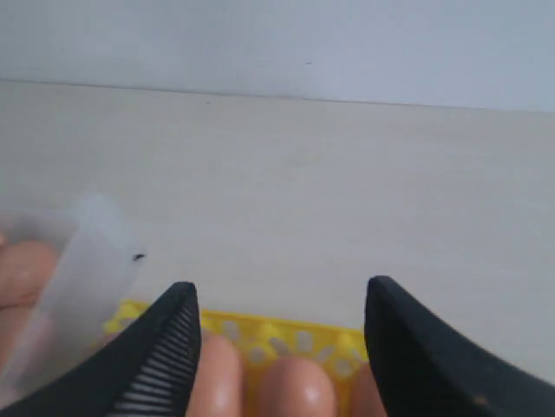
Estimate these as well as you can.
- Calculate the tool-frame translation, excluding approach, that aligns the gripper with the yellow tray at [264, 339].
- Left 0.7 centimeters, then down 10.4 centimeters.
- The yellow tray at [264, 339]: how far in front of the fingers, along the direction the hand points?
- 11.6 centimeters.
